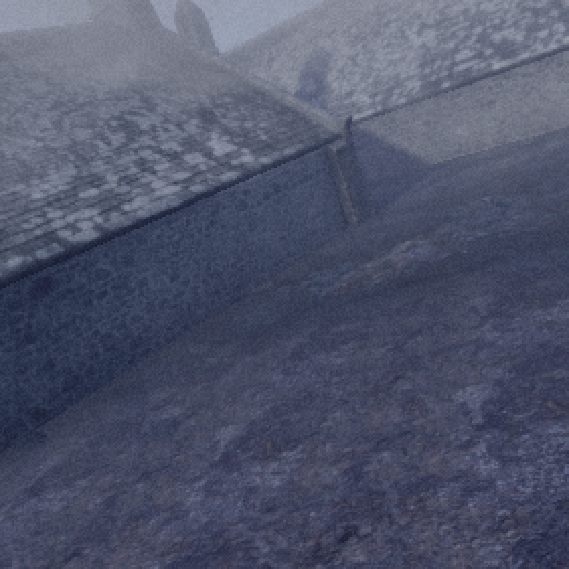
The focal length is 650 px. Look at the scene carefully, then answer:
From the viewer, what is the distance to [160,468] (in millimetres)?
8531

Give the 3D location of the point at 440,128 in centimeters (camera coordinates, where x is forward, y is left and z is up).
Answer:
(2922, -663, 656)

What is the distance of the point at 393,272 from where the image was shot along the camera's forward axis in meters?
14.3

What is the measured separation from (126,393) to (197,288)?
431cm

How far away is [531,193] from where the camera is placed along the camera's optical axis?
17.2 meters

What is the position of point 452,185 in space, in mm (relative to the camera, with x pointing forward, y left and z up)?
(22637, -5586, 3215)

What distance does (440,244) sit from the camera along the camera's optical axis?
1536cm

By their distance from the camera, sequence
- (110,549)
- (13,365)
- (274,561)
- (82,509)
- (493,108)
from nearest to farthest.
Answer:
1. (274,561)
2. (110,549)
3. (82,509)
4. (13,365)
5. (493,108)

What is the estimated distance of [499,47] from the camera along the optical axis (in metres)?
27.5

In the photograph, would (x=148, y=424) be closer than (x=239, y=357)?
Yes

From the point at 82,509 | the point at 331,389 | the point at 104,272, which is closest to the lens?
the point at 82,509

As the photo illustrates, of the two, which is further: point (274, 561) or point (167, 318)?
point (167, 318)

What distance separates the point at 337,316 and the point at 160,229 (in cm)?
520

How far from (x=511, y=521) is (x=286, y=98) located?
1891 centimetres

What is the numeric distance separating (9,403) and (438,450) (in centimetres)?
843

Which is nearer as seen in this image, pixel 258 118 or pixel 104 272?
pixel 104 272

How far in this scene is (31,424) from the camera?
1201cm

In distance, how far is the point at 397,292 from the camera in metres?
12.8

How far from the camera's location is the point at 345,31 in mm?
34580

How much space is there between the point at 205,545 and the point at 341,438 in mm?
2154

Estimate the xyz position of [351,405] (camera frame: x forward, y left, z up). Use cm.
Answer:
(851, -87, -163)

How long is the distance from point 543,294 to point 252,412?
4.76m

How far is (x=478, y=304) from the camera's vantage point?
10621 mm
